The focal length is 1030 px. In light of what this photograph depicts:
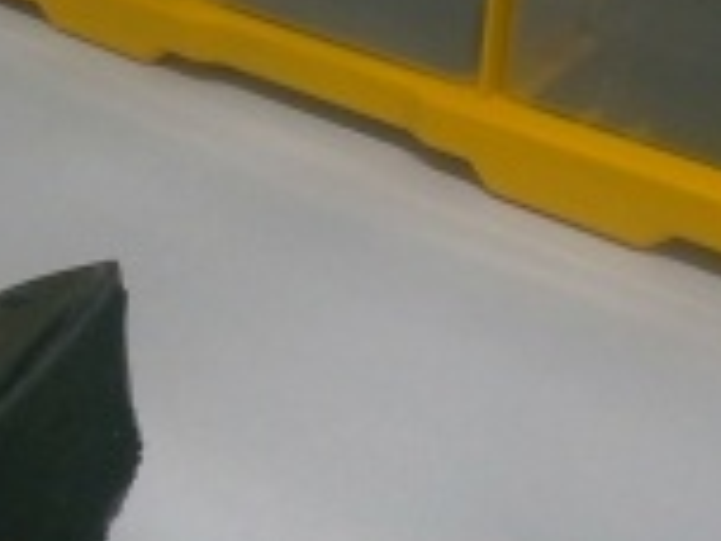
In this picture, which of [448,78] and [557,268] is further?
[448,78]

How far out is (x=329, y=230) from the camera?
0.942 feet

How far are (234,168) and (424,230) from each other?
0.210 ft

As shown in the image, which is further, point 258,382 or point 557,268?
point 557,268

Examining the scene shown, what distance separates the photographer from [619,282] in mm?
270

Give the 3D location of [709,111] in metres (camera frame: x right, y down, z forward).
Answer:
(0.091, -0.042, 0.264)

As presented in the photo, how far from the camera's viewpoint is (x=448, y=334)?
25.0 centimetres

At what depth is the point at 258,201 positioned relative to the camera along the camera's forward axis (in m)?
0.30

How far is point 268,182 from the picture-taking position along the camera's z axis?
307 mm

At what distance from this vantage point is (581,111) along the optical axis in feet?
0.94

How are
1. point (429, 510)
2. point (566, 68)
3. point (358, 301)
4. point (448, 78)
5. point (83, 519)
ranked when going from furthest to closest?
point (448, 78) → point (566, 68) → point (358, 301) → point (429, 510) → point (83, 519)

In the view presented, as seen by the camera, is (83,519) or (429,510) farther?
(429,510)

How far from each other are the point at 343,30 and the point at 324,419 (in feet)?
0.48

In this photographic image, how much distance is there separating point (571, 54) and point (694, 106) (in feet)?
0.12

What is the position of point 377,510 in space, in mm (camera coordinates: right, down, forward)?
(4, 48, 205)

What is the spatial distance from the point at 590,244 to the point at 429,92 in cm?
6.7

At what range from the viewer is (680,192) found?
264 millimetres

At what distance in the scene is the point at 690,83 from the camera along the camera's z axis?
0.26 meters

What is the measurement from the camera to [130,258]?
10.79 inches

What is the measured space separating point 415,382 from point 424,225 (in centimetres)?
6.6

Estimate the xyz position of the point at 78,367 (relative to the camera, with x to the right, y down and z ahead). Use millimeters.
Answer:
(-22, 8, 82)

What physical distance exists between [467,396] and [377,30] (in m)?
0.14

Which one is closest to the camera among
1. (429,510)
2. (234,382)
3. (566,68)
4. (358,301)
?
(429,510)
